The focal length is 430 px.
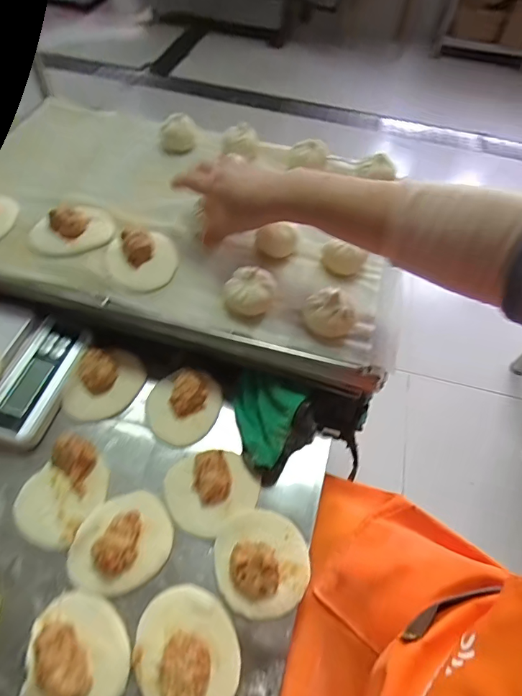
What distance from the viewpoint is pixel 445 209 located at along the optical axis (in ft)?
1.170

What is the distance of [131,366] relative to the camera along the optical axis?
51.8 cm

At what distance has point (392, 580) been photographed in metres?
0.431

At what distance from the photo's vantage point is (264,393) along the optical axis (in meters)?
0.487

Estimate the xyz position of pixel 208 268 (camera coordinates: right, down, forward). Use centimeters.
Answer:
(-6.4, -9.6, 51.8)

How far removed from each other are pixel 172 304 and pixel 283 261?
0.147 metres

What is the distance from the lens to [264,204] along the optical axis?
16.87 inches

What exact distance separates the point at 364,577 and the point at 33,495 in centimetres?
34.4

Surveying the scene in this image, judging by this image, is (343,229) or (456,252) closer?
(456,252)

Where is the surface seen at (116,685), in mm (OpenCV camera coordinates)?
(-118, 274, 347)

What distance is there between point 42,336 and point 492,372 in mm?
1382

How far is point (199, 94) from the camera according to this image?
249.7cm

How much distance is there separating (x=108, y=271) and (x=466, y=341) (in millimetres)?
1225

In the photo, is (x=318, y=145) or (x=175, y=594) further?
(x=318, y=145)

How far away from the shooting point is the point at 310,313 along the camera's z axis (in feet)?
1.522

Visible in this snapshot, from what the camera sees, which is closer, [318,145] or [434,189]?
[434,189]

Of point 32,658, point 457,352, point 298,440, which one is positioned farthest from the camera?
point 457,352

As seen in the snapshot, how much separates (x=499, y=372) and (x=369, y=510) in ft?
3.710

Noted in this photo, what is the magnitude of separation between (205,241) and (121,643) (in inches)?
16.78

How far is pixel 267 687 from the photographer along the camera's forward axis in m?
0.356

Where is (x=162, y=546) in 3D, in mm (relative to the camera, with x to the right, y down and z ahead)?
(-95, 192, 412)

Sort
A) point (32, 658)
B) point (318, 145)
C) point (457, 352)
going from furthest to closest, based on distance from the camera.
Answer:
point (457, 352), point (318, 145), point (32, 658)

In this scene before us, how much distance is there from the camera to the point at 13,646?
0.363 metres
